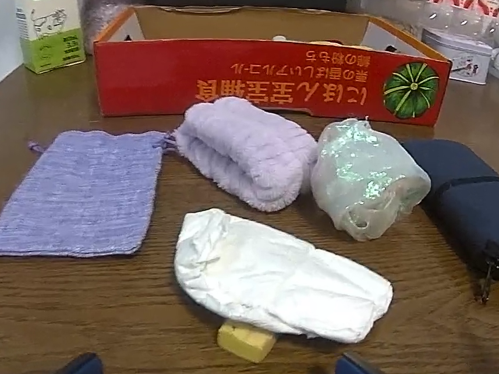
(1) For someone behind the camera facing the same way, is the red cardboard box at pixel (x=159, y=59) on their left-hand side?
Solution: yes
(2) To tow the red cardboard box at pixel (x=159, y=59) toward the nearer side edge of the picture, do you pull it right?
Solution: no
